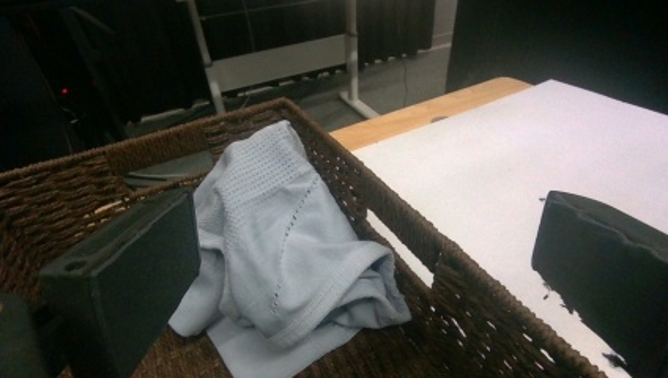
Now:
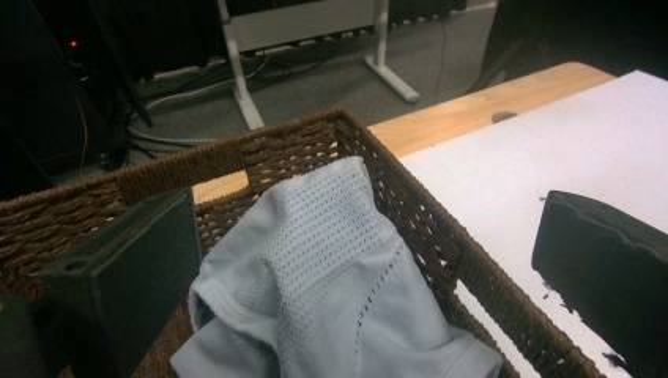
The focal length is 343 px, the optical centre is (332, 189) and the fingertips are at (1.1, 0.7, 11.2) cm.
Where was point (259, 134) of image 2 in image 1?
[218, 119]
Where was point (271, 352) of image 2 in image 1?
[220, 253]
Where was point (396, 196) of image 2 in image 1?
[323, 156]
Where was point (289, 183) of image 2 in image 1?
[235, 143]
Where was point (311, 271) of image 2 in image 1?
[247, 193]
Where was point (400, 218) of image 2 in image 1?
[326, 172]
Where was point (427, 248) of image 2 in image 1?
[344, 189]
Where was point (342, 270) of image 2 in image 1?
[271, 193]
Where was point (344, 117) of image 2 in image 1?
[286, 106]
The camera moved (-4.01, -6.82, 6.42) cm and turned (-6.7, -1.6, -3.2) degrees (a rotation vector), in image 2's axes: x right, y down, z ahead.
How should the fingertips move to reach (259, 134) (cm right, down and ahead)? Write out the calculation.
Match in image 1: (218, 119)
Lens distortion: small
Corrected for the turn = (218, 119) rotated by (6.7, 1.6, 3.2) degrees = (230, 71)
Shift in y = 71 - 134 = -63 px
Pixels from centre = 71 - 189 = -118 px
Depth = (focal length * move down - pixels from centre * move ahead) / shift = (343 * (-6.82) - (-118) * 6.42) / (-63) = (-2339.26 - (-757.56)) / (-63) = -1581.7 / (-63) = 25.1 cm
Right of the camera = (x - centre x) * depth / focal length = (259 - 332) * 25.1 / 343 = -5.3 cm
Down from the camera = (y - centre y) * depth / focal length = (134 - 189) * 25.1 / 343 = -4.0 cm
From the fingertips = (right, down, depth) - fingertips = (-5.3, -4.0, 25.1) - (1.1, 0.7, 11.2) = (-6.4, -4.7, 13.9) cm
Between the fingers? no
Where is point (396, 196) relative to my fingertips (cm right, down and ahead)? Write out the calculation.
Match in image 1: (323, 156)
Lens distortion: small
Corrected for the turn = (323, 156) rotated by (6.7, 1.6, 3.2) degrees = (336, 115)
Shift in y = 115 - 196 = -81 px
Pixels from centre = 115 - 189 = -74 px
Depth = (focal length * move down - pixels from centre * move ahead) / shift = (343 * (-6.82) - (-74) * 6.42) / (-81) = (-2339.26 - (-475.08)) / (-81) = -1864.18 / (-81) = 23.0 cm
Right of the camera = (x - centre x) * depth / focal length = (396 - 332) * 23.0 / 343 = 4.3 cm
Down from the camera = (y - centre y) * depth / focal length = (196 - 189) * 23.0 / 343 = 0.5 cm
From the fingertips = (right, down, depth) - fingertips = (4.3, 0.5, 23.0) - (1.1, 0.7, 11.2) = (3.2, -0.2, 11.8) cm
Between the fingers? no
